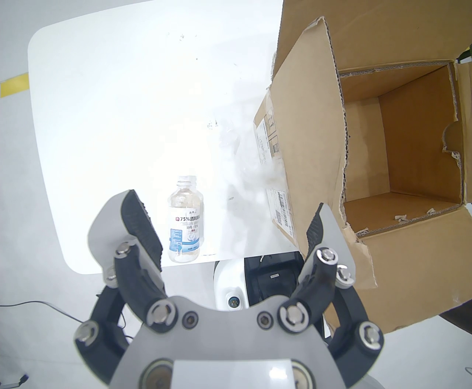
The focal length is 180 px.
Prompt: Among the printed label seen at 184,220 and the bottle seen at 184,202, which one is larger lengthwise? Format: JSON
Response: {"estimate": "bottle"}

